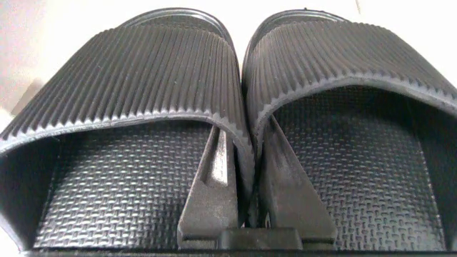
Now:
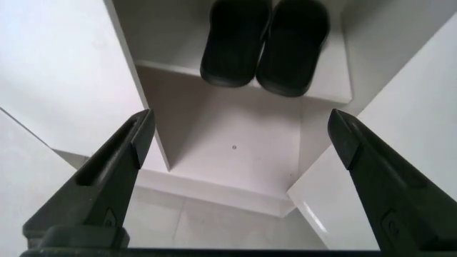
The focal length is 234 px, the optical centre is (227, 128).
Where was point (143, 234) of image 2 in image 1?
out of view
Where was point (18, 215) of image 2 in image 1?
out of view
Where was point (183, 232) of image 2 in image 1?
out of view
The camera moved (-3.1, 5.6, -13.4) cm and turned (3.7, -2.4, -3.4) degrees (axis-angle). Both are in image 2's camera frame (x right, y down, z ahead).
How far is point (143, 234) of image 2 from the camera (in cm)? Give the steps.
Same point in image 1: out of view, so can't triangulate
Depth ≈ 59.7 cm
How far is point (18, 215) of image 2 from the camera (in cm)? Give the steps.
Same point in image 1: out of view, so can't triangulate
Depth ≈ 61.9 cm
